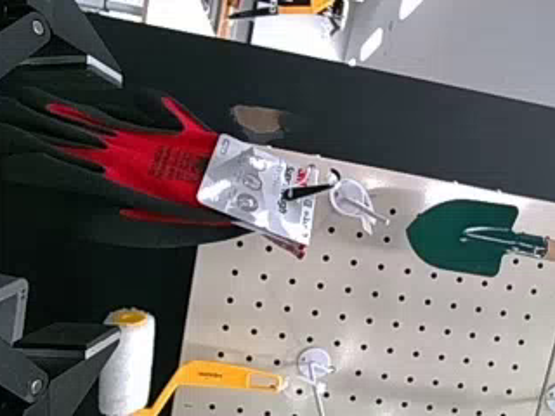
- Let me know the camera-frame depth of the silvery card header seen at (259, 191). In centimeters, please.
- 27.7 centimeters
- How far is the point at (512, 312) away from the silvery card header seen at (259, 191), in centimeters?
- 31.7 centimeters
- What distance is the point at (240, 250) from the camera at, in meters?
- 0.372 meters
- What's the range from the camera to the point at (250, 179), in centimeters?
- 28.1 centimeters
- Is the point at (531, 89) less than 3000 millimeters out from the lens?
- yes
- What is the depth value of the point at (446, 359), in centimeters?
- 39.5 centimeters
